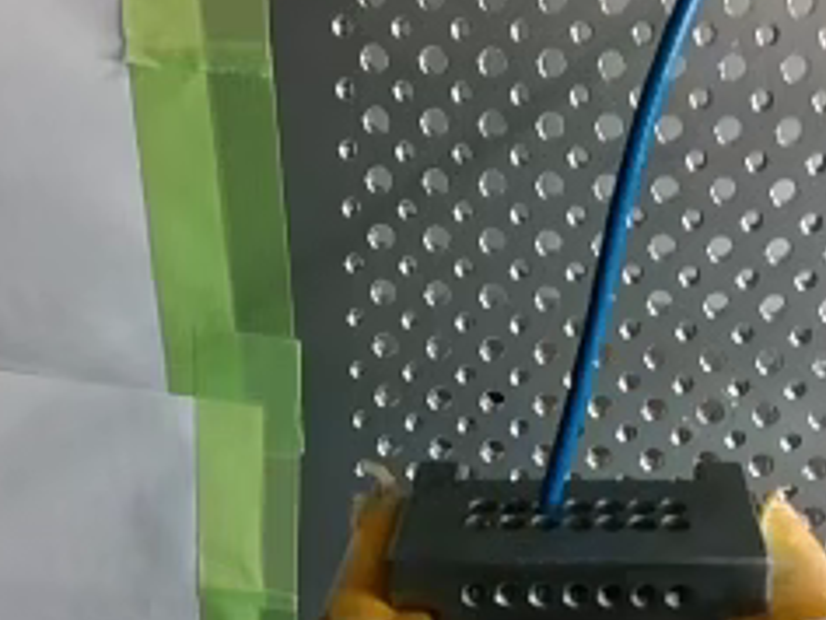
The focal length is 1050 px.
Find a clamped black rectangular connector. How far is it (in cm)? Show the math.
Location: (631, 565)
Edges: (390, 553), (764, 553)
Apparent span = 764 - 390 = 374 px
Real span ≈ 4.4 cm
Depth = focal length · real span / apparent span = 1050 · 4.4 / 374 = 12.4 cm
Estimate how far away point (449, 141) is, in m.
0.361
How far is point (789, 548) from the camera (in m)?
0.133
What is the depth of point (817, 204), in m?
0.357
